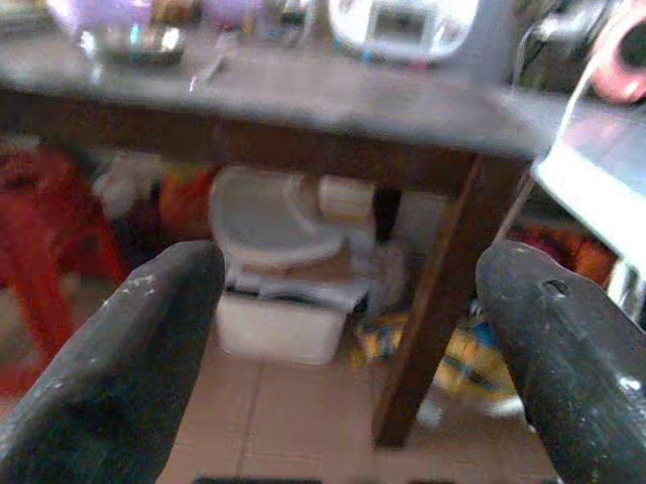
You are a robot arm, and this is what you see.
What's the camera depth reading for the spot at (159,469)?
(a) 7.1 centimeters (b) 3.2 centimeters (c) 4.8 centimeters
(a)
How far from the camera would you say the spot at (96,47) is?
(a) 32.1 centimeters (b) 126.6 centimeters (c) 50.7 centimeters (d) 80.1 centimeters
(c)
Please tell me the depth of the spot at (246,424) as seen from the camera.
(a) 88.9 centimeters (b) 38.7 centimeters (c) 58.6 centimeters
(a)
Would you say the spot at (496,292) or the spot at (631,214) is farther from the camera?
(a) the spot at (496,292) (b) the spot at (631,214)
(b)
